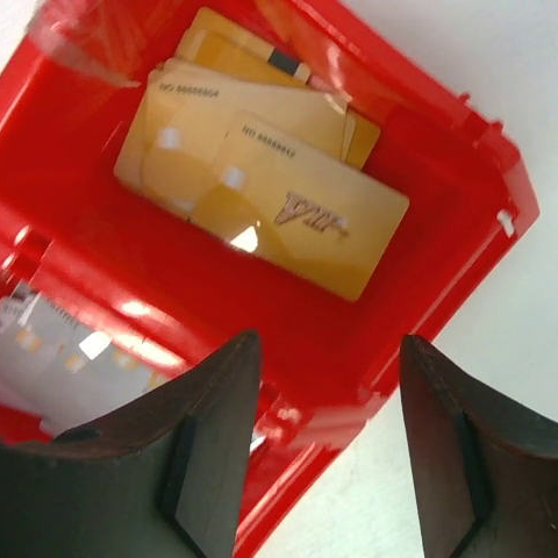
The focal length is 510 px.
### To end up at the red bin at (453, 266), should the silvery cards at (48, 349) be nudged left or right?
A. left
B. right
B

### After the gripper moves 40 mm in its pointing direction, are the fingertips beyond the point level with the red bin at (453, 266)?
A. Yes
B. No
B

